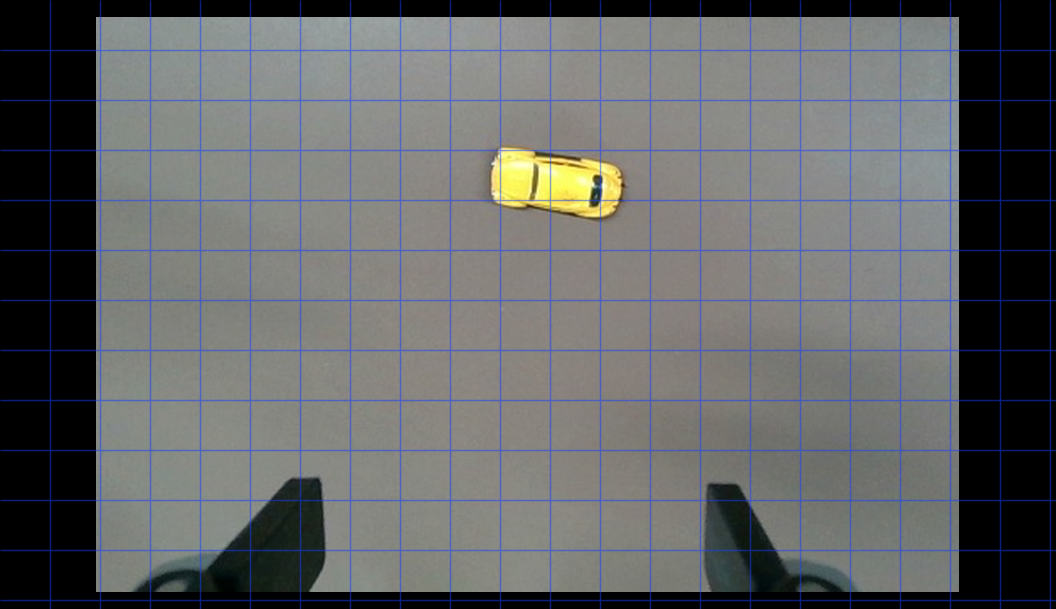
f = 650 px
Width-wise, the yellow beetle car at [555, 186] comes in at 4.6cm.
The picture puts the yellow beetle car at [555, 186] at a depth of 51.7cm.
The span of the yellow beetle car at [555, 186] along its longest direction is 10.8cm.
